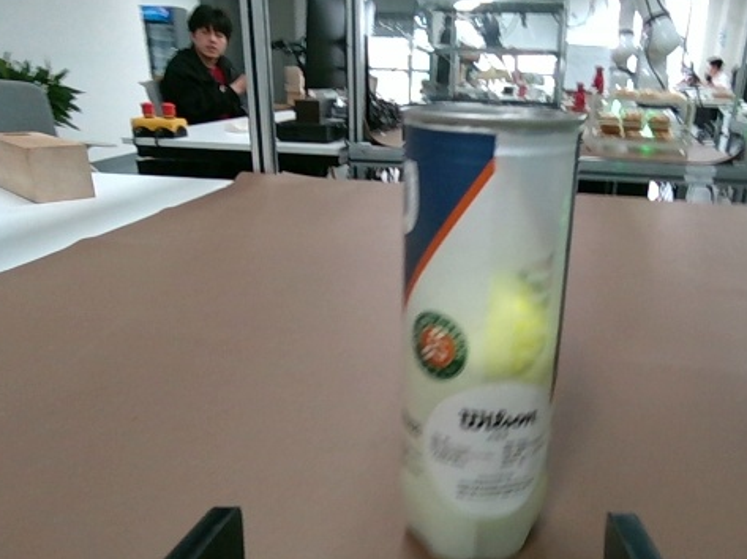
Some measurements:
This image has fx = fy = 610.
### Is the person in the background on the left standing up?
No, the person is seated.

### I'd like to know the vertical offset, gripper frame, from my fingers' line to the point near (515,324).
Looks like 2.0 inches up.

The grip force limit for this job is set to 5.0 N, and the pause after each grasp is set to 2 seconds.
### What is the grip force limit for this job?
The grip force limit is 5.0 N.

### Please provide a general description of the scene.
A clear cylindrical container with a Wilson label stands upright on a brown surface, with the tips of two dark gripper fingers visible at the bottom edge. Behind it is a bright indoor workspace with metal framing, white tables and assorted equipment. A person in dark clothing is seated in the background on the left.

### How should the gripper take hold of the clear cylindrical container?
Grip its sides gently, keeping it upright.

### In the wrist cam view, is the can near (482,332) up or down from where the gripper points, and by how much?
Offset is 1.9 inches up.

